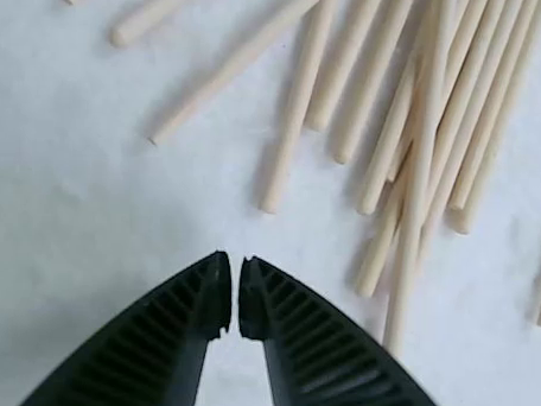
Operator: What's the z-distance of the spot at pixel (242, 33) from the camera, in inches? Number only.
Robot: 6.3
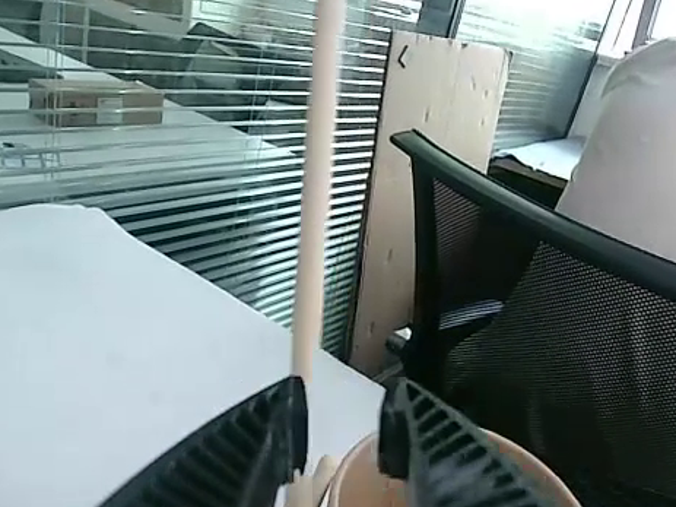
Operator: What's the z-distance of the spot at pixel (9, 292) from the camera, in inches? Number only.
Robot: 22.4
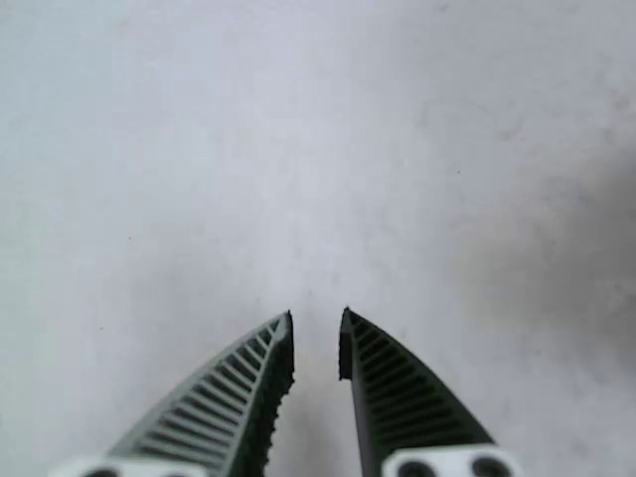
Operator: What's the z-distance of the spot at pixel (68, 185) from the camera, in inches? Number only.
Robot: 9.9
